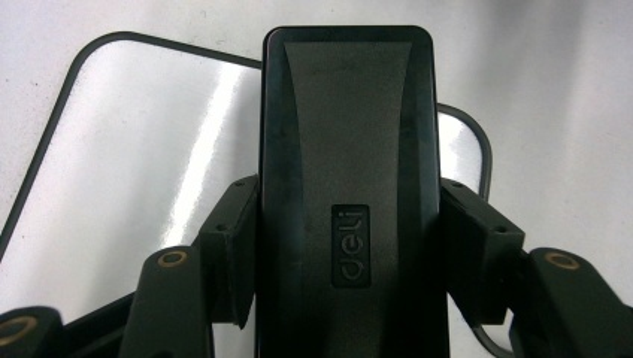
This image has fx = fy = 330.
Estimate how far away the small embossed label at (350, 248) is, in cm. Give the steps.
Physical size ≈ 1.9 cm
Endpoints: (350, 205), (350, 287)
Apparent size = 287 - 205 = 82 px
Distance = focal length × physical size / apparent size = 330 × 1.9 / 82 = 7.6 cm
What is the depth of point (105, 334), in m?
0.056
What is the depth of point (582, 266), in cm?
5.9
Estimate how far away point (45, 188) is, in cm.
11.6
